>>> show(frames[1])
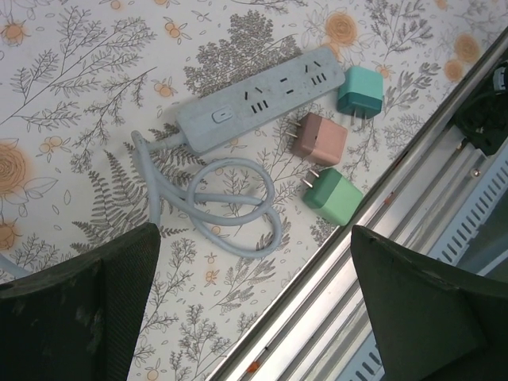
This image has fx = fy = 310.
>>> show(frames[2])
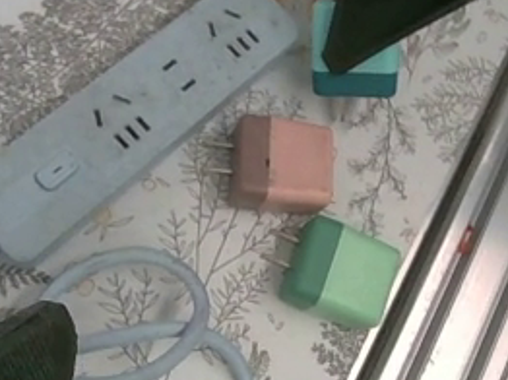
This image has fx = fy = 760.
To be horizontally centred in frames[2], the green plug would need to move left.
